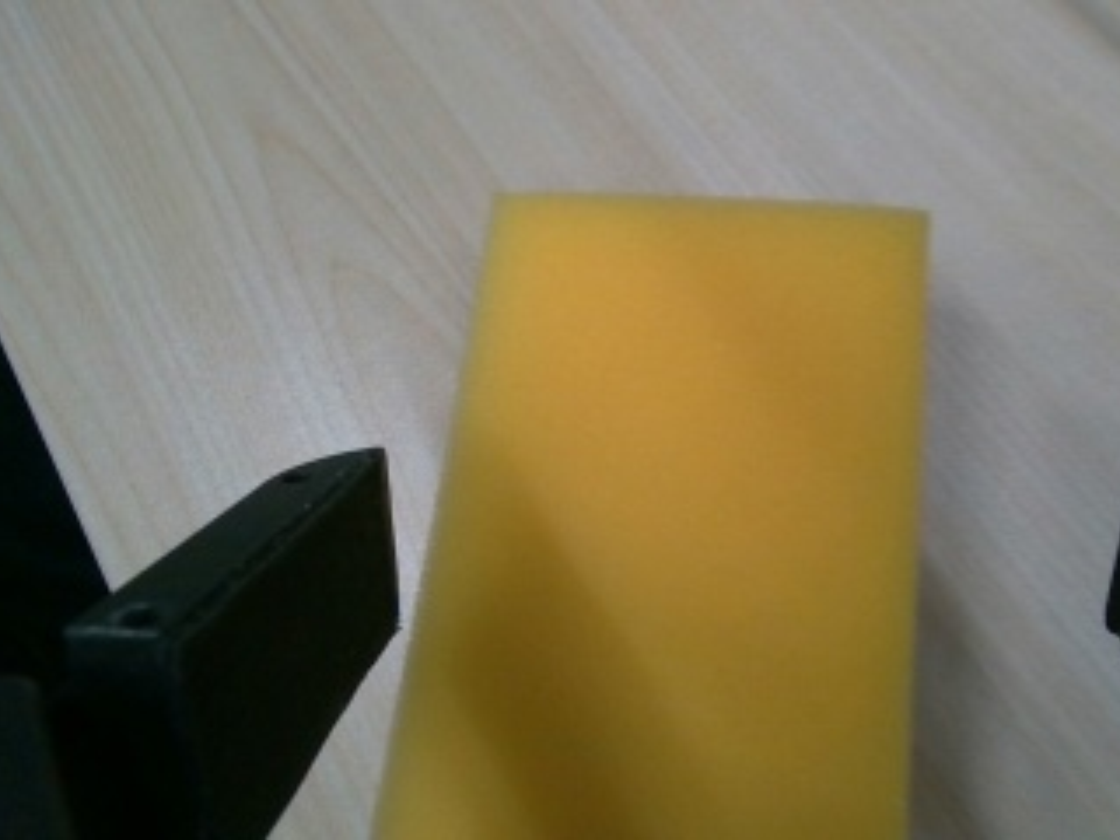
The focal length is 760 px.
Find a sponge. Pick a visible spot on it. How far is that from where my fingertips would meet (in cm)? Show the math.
Where the fingertips would meet: at (734, 464), depth: about 11.2 cm
Sponge: at (680, 526), depth: about 10.9 cm
Forward = object depth - fingertip depth = 10.9 - 11.2 = -0.3 cm
Right of the fingertips: about -0.8 cm
Down from the fingertips: about 0.9 cm
Total distance = sqrt(forward^2 + right^2 + down^2) = sqrt((-0.3)^2 + (-0.8)^2 + 0.9^2) = 1.2 cm
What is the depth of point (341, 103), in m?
0.172
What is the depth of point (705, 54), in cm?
16.6
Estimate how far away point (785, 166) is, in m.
0.156
